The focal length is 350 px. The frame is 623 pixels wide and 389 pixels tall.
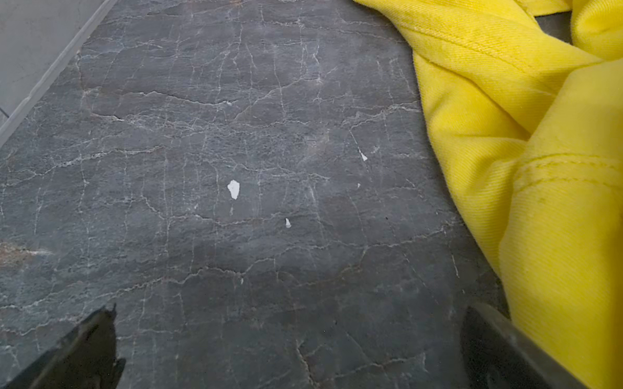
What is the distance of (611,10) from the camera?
200mm

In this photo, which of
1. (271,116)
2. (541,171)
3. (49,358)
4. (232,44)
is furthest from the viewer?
(232,44)

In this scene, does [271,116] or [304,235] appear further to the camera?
[271,116]

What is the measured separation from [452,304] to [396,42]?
0.159 metres

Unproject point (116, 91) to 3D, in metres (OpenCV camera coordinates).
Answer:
(-0.130, -0.064, 0.219)

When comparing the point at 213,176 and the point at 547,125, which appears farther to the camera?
the point at 213,176

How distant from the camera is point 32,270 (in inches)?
6.59

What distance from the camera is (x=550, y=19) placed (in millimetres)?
238

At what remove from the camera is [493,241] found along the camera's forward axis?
0.157 metres

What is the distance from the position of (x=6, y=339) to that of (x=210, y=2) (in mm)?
234

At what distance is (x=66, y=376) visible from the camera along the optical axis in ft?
0.261

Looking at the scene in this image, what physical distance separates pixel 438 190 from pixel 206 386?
0.434 feet

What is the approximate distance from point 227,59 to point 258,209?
111 millimetres

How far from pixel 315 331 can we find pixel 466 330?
0.066 meters

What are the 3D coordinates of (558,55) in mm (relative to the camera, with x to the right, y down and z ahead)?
(122, -65, 174)

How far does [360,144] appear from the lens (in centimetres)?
19.6

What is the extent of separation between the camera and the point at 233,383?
0.147m

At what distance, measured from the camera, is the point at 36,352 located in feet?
0.499

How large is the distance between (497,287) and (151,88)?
0.218 metres

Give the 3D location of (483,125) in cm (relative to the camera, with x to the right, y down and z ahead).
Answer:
(8.9, -3.5, 18.4)

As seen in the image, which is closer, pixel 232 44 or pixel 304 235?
pixel 304 235

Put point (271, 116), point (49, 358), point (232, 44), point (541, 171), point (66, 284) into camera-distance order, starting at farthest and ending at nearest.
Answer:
1. point (232, 44)
2. point (271, 116)
3. point (66, 284)
4. point (541, 171)
5. point (49, 358)

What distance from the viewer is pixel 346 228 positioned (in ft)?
0.572
